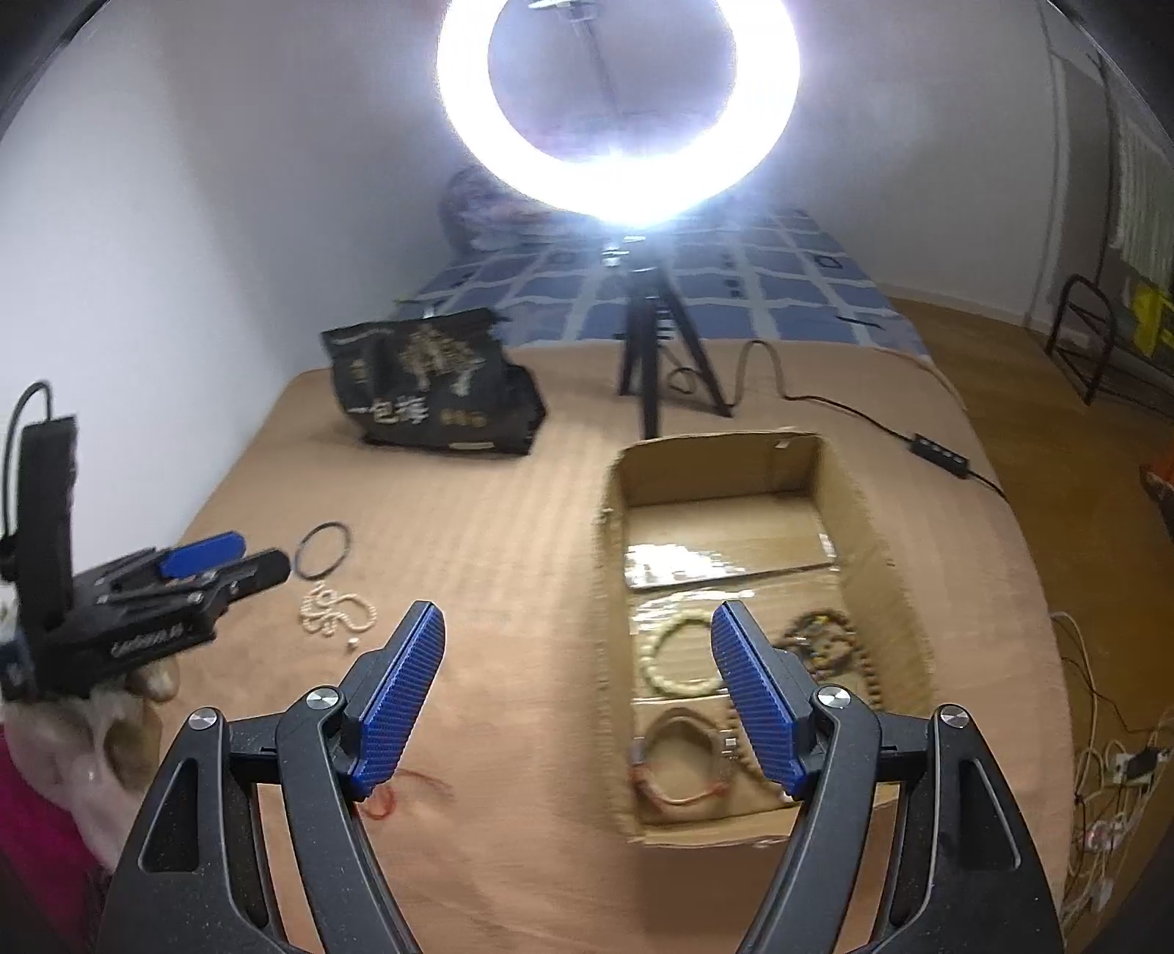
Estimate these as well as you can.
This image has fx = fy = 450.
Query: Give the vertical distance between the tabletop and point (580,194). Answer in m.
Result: 0.230 m
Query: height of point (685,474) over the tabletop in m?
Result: 0.036 m
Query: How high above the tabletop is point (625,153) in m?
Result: 0.261 m
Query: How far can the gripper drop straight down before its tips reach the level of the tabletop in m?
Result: 0.164 m
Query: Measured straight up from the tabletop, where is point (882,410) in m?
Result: 0.000 m
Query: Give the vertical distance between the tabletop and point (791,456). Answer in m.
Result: 0.046 m
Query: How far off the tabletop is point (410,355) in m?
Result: 0.109 m
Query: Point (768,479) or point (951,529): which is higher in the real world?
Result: Point (768,479)
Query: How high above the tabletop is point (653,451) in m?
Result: 0.060 m
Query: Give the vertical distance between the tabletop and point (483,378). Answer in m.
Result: 0.085 m
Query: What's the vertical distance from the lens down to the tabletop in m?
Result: 0.280 m
